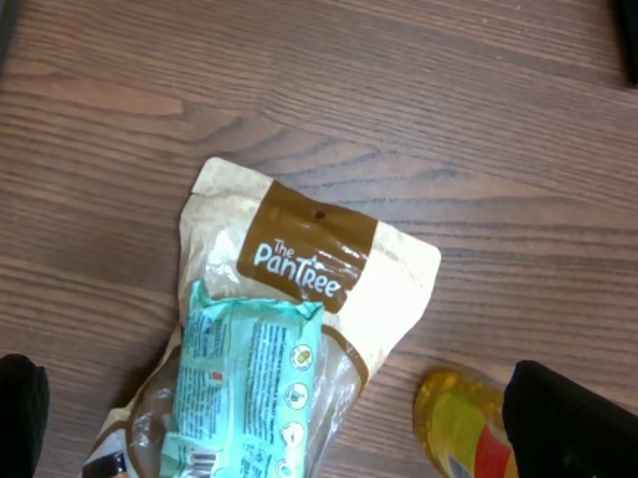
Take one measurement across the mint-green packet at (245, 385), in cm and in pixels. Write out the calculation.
True size: about 6.9 cm
Opposite edges: (179, 378), (312, 393)
Apparent size = sqrt((312 - 179)^2 + (393 - 378)^2) = 134 px
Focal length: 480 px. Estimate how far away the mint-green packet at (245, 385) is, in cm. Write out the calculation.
Depth = focal length * true size / apparent size = 480 * 6.9 / 134 = 24.7 cm
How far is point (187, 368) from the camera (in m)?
0.25
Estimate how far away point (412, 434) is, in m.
0.31
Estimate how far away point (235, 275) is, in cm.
27.3
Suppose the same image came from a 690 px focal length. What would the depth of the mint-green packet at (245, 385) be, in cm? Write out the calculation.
Depth = focal length * true size / apparent size = 690 * 6.9 / 134 = 35.5 cm
